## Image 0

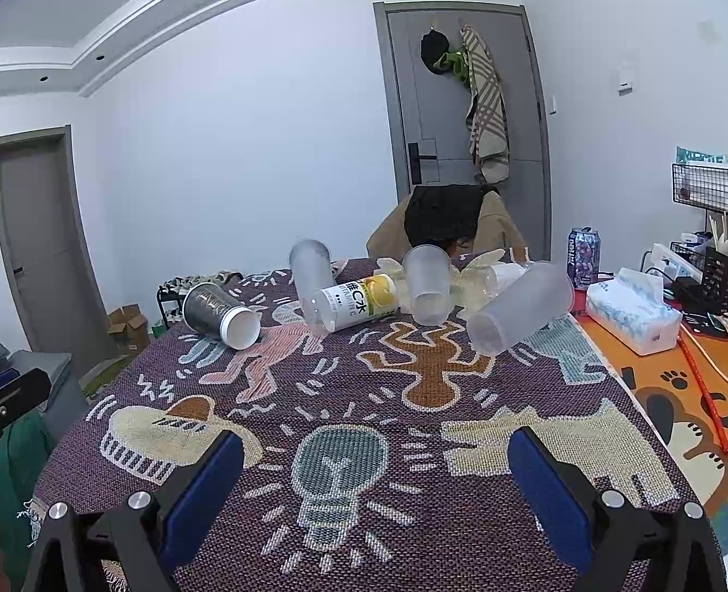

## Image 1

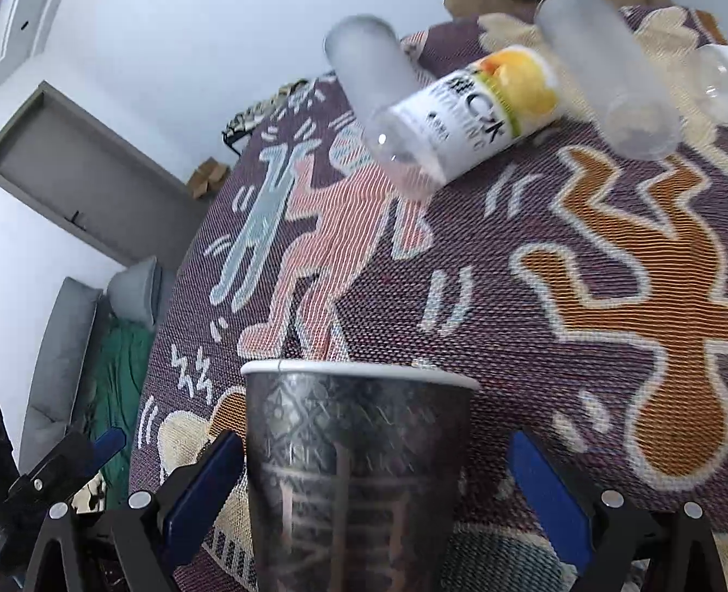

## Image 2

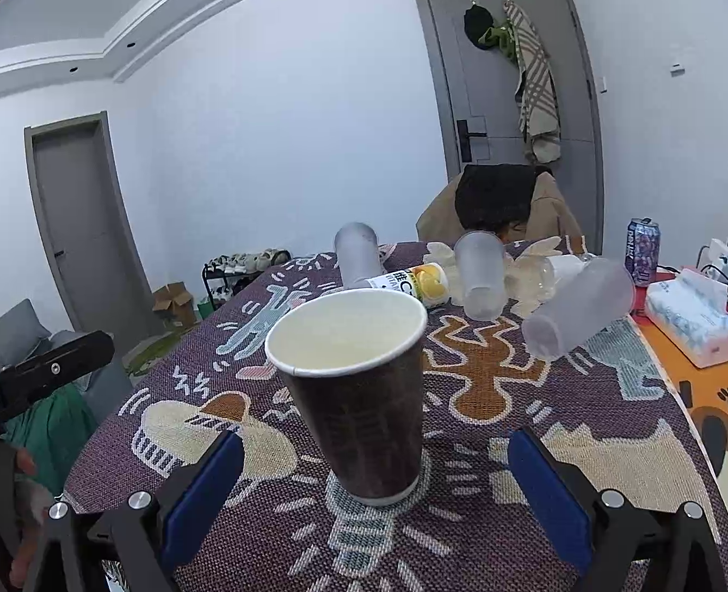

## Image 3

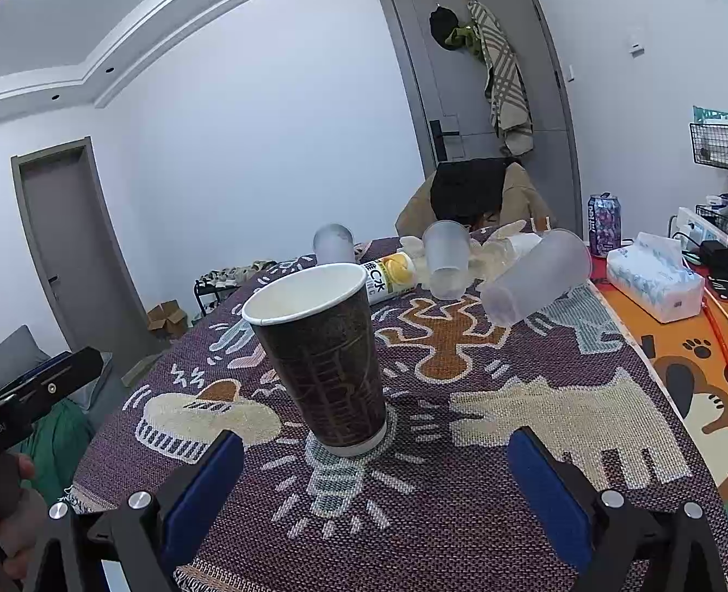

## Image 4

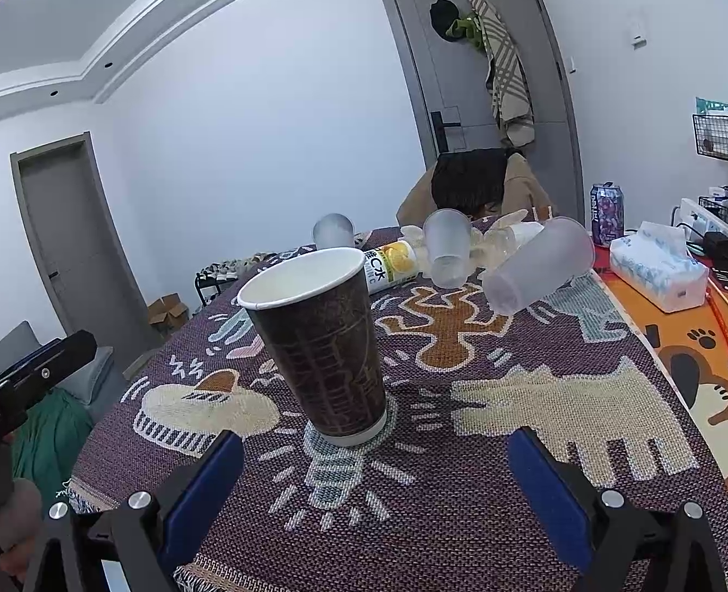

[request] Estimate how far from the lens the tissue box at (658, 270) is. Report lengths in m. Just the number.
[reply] 0.284
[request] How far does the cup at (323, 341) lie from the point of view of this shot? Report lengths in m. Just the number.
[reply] 0.195
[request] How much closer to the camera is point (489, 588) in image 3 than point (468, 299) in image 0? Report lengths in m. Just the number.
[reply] 0.412
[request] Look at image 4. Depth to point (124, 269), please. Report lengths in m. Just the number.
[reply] 2.339
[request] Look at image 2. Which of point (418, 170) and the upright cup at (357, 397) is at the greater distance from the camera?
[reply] point (418, 170)
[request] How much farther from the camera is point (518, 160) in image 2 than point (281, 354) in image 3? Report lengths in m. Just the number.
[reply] 1.363
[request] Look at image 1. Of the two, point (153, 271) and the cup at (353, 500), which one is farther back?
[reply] point (153, 271)
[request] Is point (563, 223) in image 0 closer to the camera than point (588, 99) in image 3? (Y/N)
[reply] N
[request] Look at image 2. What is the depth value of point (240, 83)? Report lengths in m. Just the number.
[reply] 1.741
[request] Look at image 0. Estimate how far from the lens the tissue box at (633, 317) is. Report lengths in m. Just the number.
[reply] 0.325
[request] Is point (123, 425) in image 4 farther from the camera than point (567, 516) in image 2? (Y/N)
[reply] Y
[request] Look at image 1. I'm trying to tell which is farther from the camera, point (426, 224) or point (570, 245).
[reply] point (426, 224)
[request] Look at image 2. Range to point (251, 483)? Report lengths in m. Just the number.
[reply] 0.237
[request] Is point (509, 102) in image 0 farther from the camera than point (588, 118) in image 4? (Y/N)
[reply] Y
